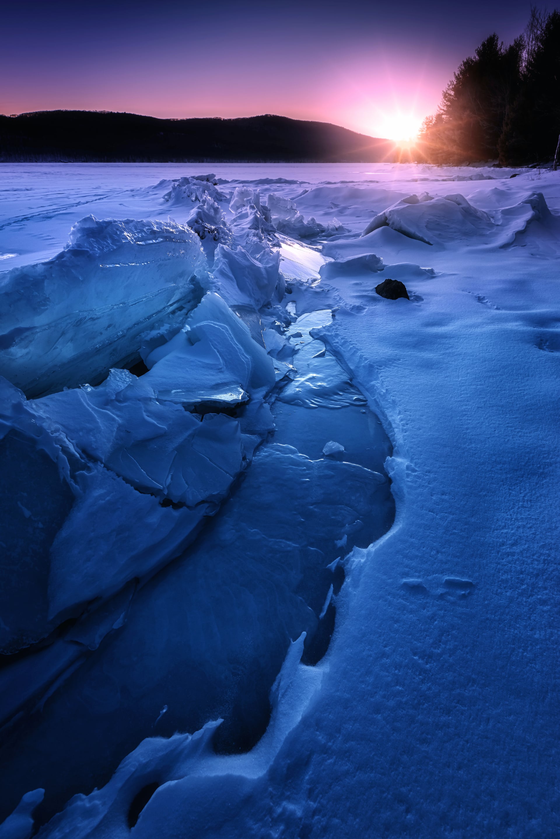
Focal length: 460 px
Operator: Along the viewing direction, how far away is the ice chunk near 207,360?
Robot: roughly 2.756 metres
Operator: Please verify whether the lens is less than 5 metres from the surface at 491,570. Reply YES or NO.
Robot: YES
